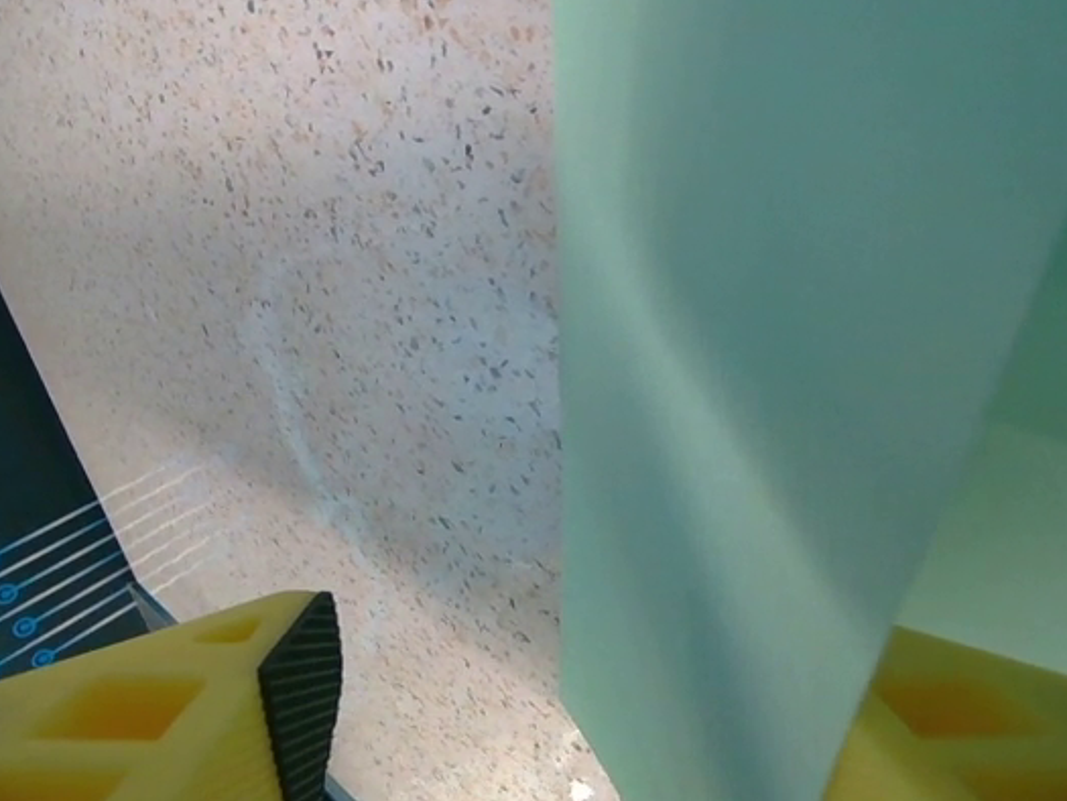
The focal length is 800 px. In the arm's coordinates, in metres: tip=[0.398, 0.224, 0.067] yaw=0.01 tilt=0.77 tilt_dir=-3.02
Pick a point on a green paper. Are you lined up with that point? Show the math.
Green paper: pixel (846, 55)
Going straight down, the gripper lands at: (765, 421)
Gap right in the picture ≈ 0.004 m
Gap up in the picture ≈ 0.057 m
Picture right, in the arm's axes = (cos(yaw), sin(yaw)) = (cos(0.01), sin(0.01)) = (1.000, 0.010)
Picture up, in the arm's axes = (-sin(yaw), cos(yaw)) = (-0.010, 1.000)
Move = gap right * picture right + gap up * picture up = 0.004 * (1.000, 0.010) + 0.057 * (-0.010, 1.000) = (0.003, 0.057) m
Goal = tip + move = (0.398, 0.224) + (0.003, 0.057) = (0.401, 0.281) m
Length of the move = sqrt(0.003^2 + 0.057^2) = 0.057 m
Lined up (within 0.02 m)? 0.057 >= 0.02, so no
